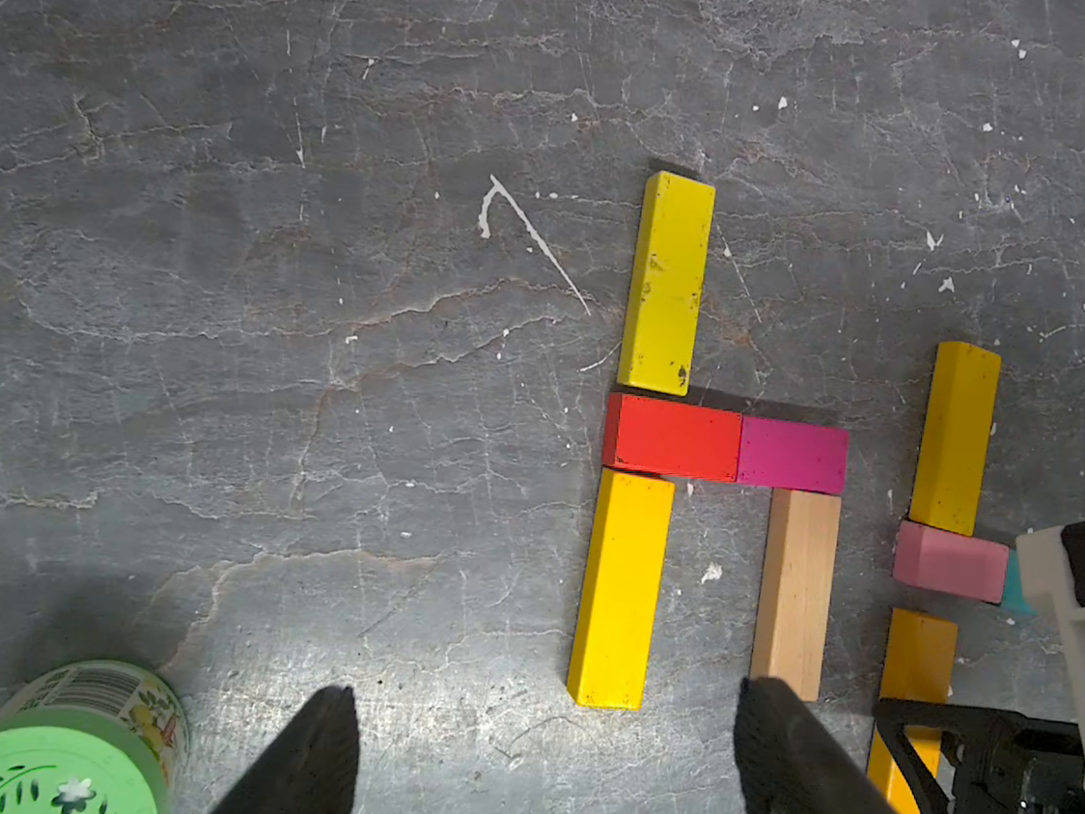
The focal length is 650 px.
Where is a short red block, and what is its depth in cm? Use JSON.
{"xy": [677, 440], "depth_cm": 27.9}
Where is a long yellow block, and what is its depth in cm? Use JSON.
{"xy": [631, 500], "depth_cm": 27.4}
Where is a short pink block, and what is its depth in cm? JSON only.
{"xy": [792, 456], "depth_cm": 29.8}
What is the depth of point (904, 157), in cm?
34.3
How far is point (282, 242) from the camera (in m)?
0.246
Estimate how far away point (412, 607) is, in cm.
25.8
